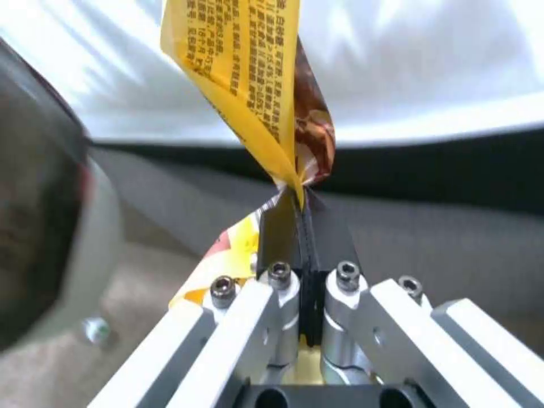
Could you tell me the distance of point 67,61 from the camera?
36.3cm

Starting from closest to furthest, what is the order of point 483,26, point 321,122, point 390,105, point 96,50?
1. point 321,122
2. point 483,26
3. point 390,105
4. point 96,50

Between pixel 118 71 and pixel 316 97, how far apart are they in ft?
0.984

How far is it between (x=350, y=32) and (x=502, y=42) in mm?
116

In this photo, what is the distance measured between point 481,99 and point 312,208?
20.3cm

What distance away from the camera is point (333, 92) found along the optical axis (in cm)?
27.3

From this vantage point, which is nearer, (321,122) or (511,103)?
(321,122)

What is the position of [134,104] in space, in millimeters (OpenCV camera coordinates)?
(-180, -98, 359)

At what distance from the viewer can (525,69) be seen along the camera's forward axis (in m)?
0.214

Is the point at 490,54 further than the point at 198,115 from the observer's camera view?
No

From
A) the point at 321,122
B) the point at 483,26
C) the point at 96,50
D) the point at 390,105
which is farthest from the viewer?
the point at 96,50

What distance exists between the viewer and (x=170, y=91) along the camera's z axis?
1.086 ft

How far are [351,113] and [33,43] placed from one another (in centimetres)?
42.0

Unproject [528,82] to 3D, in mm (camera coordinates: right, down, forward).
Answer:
(203, -73, 217)

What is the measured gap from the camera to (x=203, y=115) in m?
0.345

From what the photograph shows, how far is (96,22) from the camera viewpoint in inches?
12.45

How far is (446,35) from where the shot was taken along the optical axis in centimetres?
22.2

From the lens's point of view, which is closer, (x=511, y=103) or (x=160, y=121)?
(x=511, y=103)

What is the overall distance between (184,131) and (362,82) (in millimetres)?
230

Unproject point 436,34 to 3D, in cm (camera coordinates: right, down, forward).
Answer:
(13.5, -10.4, 22.3)

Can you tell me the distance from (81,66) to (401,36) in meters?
0.378

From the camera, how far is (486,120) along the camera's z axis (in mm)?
232

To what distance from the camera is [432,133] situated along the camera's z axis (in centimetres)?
25.3
